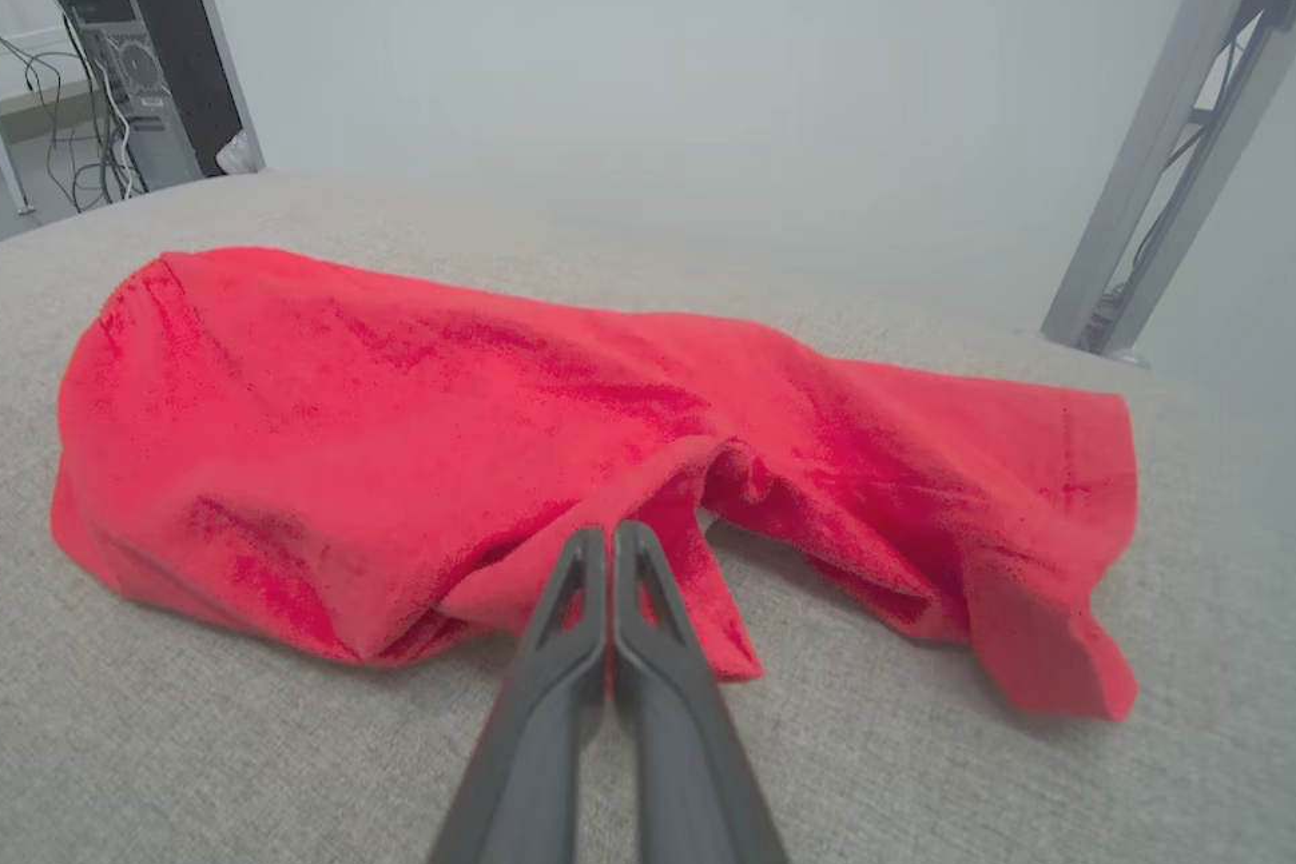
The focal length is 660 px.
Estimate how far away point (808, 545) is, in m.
0.165
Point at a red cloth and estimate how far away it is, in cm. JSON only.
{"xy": [353, 436], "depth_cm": 17.1}
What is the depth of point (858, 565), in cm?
15.9
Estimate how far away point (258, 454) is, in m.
0.171
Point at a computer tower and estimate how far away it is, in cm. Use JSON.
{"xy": [134, 2], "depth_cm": 112.9}
